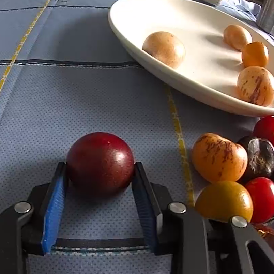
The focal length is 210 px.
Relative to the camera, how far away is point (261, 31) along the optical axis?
40.4cm

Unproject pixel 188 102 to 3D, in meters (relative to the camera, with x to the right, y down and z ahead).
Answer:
(0.048, -0.031, 0.190)

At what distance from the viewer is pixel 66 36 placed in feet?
0.729

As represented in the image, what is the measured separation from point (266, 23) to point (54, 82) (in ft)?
1.713

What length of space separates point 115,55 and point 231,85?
0.430 feet

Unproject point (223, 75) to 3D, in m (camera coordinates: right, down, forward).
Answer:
(0.101, -0.067, 0.219)

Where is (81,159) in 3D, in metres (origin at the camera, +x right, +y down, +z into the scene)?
(-0.027, 0.012, 0.102)

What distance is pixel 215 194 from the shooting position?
4.31 inches

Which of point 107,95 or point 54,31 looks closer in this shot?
point 107,95

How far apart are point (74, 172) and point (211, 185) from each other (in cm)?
7.8

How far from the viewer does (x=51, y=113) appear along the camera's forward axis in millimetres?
155

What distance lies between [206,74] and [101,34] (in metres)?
0.136

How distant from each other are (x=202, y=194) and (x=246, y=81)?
0.125 meters

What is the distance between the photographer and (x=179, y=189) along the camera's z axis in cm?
14.0

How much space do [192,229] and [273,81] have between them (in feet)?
0.570

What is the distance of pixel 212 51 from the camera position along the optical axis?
9.74 inches

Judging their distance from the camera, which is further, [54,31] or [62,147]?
[54,31]

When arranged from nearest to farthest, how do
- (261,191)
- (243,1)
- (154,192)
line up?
(154,192), (261,191), (243,1)

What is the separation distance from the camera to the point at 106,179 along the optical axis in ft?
0.338

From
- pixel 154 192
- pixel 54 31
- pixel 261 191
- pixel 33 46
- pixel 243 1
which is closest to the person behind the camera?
pixel 154 192

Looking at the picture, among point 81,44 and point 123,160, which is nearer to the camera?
point 123,160

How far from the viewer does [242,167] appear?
124 mm

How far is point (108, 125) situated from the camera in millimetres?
159
